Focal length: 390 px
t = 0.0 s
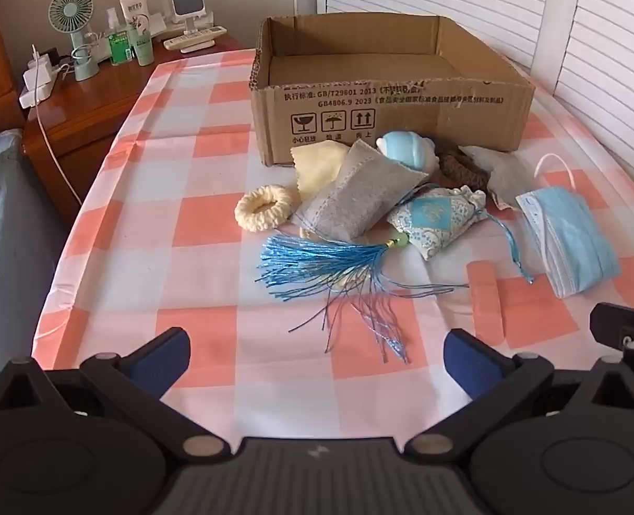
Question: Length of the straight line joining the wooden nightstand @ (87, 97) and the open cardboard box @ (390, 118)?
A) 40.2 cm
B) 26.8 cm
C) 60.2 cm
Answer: C) 60.2 cm

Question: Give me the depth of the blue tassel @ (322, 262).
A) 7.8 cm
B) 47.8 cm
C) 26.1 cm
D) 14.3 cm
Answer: C) 26.1 cm

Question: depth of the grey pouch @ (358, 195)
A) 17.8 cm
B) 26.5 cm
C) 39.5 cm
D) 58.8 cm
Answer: B) 26.5 cm

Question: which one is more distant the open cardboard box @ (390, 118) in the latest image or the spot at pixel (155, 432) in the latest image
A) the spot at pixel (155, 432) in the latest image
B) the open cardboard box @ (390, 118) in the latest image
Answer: B) the open cardboard box @ (390, 118) in the latest image

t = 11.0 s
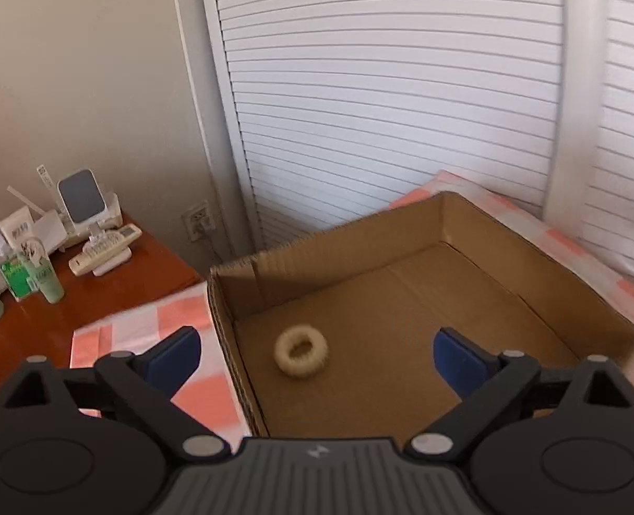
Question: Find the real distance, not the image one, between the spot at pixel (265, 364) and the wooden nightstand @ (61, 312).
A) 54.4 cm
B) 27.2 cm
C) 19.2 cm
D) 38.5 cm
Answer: D) 38.5 cm

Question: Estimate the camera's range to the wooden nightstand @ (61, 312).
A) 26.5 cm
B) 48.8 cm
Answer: B) 48.8 cm

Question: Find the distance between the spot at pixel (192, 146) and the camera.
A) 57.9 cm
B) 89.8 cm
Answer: B) 89.8 cm

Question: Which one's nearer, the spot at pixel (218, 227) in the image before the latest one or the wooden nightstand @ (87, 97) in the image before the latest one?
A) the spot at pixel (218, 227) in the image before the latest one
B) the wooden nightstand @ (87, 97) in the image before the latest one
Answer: A) the spot at pixel (218, 227) in the image before the latest one

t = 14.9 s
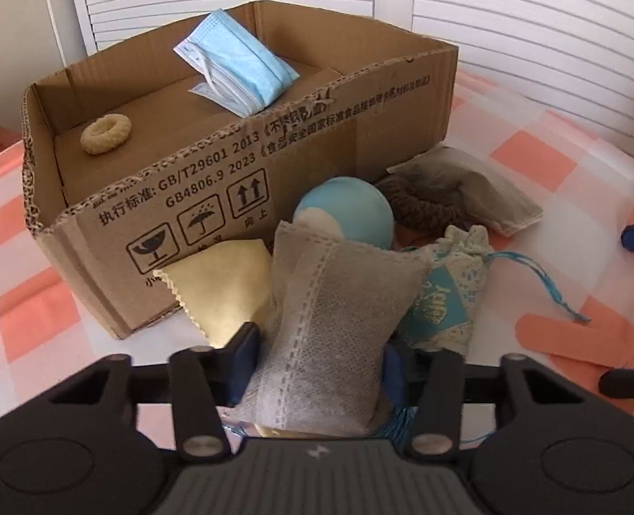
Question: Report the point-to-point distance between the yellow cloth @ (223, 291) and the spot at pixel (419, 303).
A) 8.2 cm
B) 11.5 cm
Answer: A) 8.2 cm

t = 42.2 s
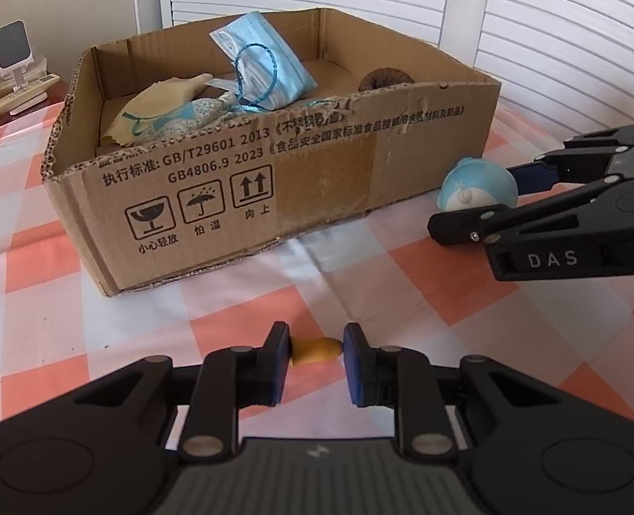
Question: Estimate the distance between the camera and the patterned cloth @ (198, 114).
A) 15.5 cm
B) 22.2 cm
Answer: B) 22.2 cm

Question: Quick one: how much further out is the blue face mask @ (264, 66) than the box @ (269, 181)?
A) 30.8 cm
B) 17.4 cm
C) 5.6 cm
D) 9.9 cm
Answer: D) 9.9 cm

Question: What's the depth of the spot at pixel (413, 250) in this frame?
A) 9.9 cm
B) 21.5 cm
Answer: B) 21.5 cm

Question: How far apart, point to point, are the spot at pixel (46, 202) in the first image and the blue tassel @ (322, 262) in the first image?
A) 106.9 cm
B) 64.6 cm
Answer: B) 64.6 cm

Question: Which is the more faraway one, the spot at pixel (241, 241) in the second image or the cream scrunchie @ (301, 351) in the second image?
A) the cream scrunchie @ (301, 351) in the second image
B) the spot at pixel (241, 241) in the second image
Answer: B) the spot at pixel (241, 241) in the second image

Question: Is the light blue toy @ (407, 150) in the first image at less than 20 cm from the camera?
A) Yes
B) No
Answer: B) No

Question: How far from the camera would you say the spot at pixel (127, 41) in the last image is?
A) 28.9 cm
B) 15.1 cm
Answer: A) 28.9 cm

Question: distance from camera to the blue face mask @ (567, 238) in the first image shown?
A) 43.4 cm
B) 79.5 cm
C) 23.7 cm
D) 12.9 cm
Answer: C) 23.7 cm

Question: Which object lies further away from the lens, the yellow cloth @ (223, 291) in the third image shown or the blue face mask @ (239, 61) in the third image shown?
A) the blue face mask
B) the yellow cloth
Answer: A) the blue face mask

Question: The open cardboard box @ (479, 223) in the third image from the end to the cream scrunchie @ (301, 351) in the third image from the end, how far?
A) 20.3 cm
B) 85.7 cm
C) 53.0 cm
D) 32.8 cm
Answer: A) 20.3 cm

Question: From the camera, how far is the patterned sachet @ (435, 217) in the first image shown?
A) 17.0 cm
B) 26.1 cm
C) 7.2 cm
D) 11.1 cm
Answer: B) 26.1 cm

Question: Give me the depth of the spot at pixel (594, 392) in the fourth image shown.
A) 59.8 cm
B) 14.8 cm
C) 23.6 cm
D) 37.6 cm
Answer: B) 14.8 cm

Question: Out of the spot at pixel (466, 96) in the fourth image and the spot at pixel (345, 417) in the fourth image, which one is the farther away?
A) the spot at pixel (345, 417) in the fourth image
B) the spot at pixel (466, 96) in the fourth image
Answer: B) the spot at pixel (466, 96) in the fourth image

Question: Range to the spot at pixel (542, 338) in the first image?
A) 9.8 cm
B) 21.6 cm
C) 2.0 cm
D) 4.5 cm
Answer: B) 21.6 cm

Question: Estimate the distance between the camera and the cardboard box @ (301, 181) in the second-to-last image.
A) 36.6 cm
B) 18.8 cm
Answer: B) 18.8 cm

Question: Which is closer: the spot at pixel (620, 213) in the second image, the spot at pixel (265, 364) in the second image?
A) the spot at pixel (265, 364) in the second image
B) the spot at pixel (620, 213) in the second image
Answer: A) the spot at pixel (265, 364) in the second image

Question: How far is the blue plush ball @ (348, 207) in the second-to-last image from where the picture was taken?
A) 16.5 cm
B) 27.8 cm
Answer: A) 16.5 cm

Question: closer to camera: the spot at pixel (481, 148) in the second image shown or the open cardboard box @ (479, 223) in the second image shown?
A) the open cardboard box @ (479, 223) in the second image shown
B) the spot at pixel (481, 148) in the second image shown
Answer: A) the open cardboard box @ (479, 223) in the second image shown

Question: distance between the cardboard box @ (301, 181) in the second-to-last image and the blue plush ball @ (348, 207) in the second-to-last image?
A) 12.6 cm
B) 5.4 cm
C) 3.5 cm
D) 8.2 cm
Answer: C) 3.5 cm

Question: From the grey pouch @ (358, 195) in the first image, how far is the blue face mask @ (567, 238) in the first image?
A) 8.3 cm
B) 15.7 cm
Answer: B) 15.7 cm

